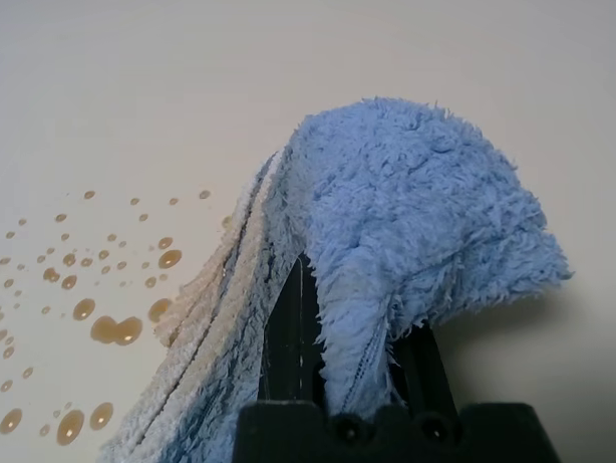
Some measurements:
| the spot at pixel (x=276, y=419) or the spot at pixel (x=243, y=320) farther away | The spot at pixel (x=243, y=320) |
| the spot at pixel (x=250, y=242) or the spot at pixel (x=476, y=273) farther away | The spot at pixel (x=250, y=242) |
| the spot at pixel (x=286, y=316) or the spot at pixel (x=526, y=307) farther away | The spot at pixel (x=526, y=307) |
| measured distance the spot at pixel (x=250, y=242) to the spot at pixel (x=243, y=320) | 2 cm |
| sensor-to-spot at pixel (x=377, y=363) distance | 7 cm |
